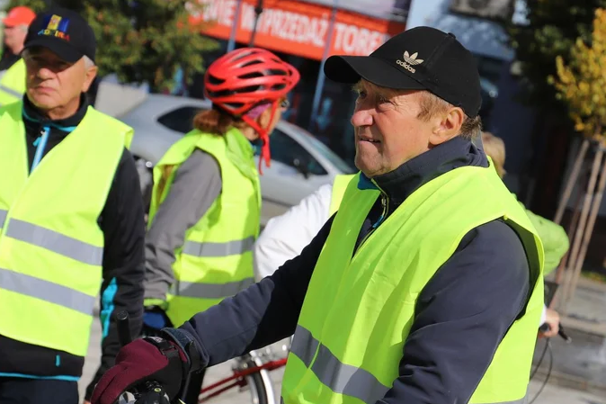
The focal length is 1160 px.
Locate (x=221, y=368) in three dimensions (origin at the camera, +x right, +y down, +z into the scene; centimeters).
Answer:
(-55, 112, 786)

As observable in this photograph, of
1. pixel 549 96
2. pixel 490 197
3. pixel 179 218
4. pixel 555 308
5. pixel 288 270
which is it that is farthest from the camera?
pixel 549 96

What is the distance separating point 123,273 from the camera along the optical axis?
11.9ft

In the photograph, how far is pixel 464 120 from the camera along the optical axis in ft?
8.13

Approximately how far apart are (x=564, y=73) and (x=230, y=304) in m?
15.7

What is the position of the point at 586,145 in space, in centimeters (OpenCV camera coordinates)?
(322, -64, 1313)

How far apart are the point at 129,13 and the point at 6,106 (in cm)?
1878

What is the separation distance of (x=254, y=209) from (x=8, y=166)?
133cm

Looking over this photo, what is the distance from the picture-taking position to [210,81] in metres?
4.54

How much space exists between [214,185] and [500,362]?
7.23 feet

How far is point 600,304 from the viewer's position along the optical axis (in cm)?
1622

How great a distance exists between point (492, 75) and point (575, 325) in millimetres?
11047

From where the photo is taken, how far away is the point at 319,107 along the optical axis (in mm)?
25144

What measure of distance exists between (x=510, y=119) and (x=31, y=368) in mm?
20757

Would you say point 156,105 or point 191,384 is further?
point 156,105

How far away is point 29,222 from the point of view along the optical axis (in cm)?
338

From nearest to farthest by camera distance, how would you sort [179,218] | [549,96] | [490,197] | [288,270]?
[490,197]
[288,270]
[179,218]
[549,96]

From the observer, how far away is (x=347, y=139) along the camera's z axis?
24.4 meters

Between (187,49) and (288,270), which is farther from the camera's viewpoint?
(187,49)

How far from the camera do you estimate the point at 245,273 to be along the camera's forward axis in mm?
4545

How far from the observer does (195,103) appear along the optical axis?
15.8 metres

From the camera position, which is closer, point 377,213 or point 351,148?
point 377,213

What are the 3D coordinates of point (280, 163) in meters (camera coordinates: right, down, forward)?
(-0.30, -0.53, 15.96)
